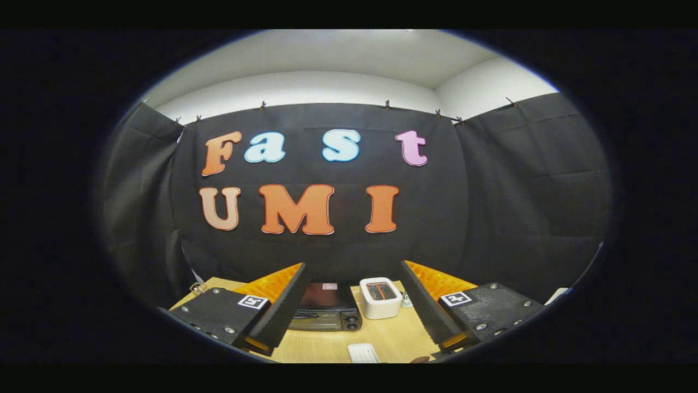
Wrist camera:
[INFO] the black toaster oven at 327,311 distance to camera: 45.4 centimetres
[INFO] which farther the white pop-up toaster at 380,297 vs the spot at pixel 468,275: the spot at pixel 468,275
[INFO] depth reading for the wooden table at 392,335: 45.4 centimetres
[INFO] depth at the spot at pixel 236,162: 91.1 centimetres
